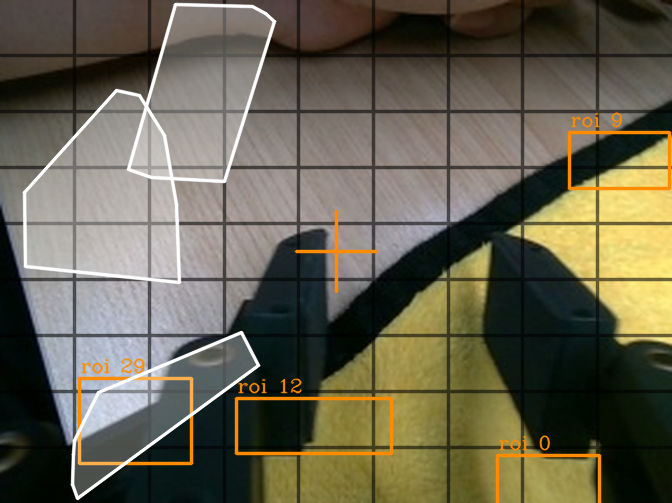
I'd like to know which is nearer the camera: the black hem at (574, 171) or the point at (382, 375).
the point at (382, 375)
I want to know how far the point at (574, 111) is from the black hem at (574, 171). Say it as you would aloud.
two centimetres
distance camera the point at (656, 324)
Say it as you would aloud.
ten centimetres
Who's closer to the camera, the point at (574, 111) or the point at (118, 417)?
the point at (118, 417)
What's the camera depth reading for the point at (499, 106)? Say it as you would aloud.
fourteen centimetres
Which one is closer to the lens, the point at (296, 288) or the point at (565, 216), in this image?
the point at (296, 288)
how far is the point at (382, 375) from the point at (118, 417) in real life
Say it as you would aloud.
five centimetres
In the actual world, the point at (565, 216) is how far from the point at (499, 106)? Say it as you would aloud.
four centimetres
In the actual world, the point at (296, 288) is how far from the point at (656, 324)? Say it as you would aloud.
eight centimetres
